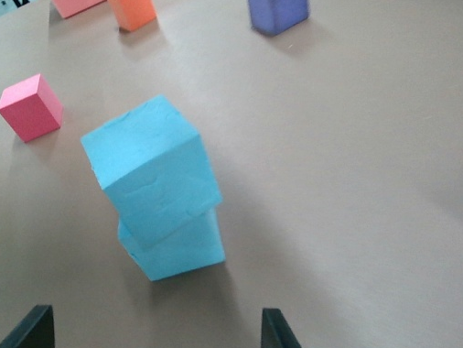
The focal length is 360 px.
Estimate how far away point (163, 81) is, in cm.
50.3
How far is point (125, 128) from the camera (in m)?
0.220
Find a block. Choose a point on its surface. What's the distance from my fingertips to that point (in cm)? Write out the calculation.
Where the fingertips would meet: pixel (161, 315), depth: about 16.4 cm
Block: pixel (30, 107), depth: about 47.3 cm
Ahead = object depth - fingertip depth = 47.3 - 16.4 = 30.9 cm
Right of the fingertips: about -19.6 cm
Down from the fingertips: about -16.6 cm
Straight-line distance = sqrt(ahead^2 + right^2 + down^2) = sqrt(30.9^2 + (-19.6)^2 + (-16.6)^2) = 40.2 cm
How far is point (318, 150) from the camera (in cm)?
32.2
